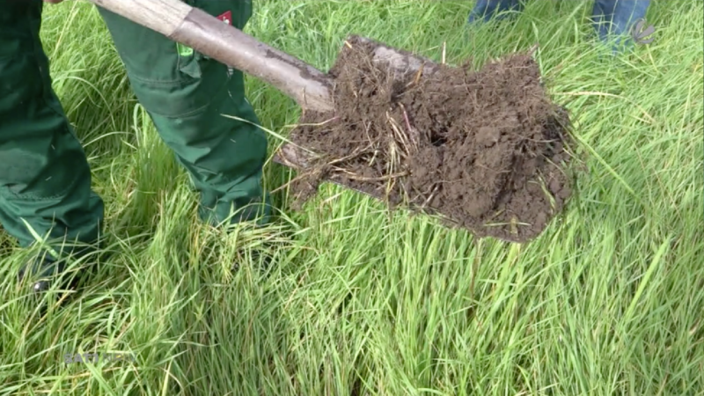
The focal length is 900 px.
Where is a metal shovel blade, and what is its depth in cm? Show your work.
Pixel: (382, 60)
Edges: (299, 171), (401, 49)
Size in the image = √((401 − 299)² + (171 − 49)²) = 159 px
True size ≈ 18.8 cm
Distance = focal length × true size / size in the image = 900 × 18.8 / 159 = 106.4 cm
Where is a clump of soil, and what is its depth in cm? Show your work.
Pixel: (443, 143)
Edges: (304, 114), (562, 165)
Size in the image = √((562 − 304)² + (165 − 114)²) = 263 px
True size ≈ 29.3 cm
Distance = focal length × true size / size in the image = 900 × 29.3 / 263 = 100.3 cm
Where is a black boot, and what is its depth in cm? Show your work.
Pixel: (51, 274)
Edges: (18, 273), (85, 275)
Size in the image = √((85 − 18)² + (275 − 273)²) = 67 px
True size ≈ 9.5 cm
Distance = focal length × true size / size in the image = 900 × 9.5 / 67 = 127.6 cm
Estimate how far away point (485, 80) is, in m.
1.022
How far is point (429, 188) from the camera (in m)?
0.989
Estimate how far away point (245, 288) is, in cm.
126.9
